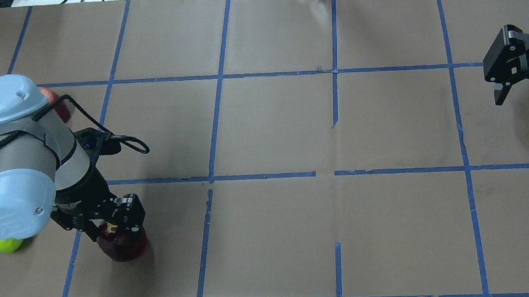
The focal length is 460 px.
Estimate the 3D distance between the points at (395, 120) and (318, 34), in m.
0.279
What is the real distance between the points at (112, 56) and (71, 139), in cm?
49.7
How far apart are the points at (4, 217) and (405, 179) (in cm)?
62.1
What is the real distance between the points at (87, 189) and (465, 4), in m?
0.855
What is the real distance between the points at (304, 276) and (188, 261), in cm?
21.3
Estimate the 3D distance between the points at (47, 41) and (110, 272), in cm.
59.4
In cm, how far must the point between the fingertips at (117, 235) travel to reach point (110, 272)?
8.4
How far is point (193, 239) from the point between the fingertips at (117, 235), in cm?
12.6
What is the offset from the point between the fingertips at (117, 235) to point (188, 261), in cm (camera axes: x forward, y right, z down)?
3.7, 11.0, 5.2
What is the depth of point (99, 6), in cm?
110.6
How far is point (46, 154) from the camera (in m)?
0.533
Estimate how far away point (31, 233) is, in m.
0.509
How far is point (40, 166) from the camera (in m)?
0.515
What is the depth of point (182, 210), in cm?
87.2
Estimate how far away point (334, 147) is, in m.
0.906
